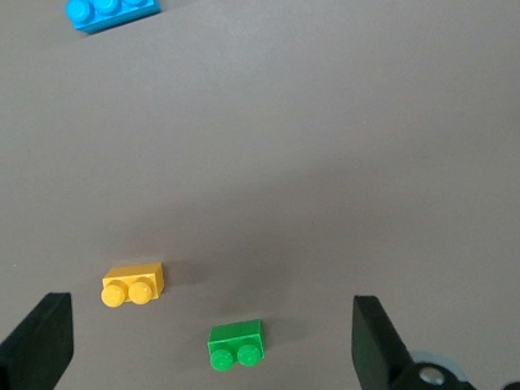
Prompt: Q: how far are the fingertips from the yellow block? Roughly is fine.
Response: The gap from the gripper tips to the yellow block is around 0.40 metres.

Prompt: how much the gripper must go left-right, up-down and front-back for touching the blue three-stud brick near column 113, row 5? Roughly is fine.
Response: The end effector reaches the blue three-stud brick near column 113, row 5 with its fingertips after moving 0.13 metres left, 0.16 metres up and 0.37 metres forward.

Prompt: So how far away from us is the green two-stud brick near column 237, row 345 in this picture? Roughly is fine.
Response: The range from the camera to the green two-stud brick near column 237, row 345 is 0.55 metres.

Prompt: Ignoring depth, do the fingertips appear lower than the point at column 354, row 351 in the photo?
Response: No.

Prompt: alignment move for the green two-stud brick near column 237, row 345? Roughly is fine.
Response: Lining up the fingers on the green two-stud brick near column 237, row 345 means moving them 0.00 metres right and 0.22 metres down.

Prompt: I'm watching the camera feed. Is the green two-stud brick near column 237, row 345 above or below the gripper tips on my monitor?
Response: The green two-stud brick near column 237, row 345 appears below the gripper tips in the picture.

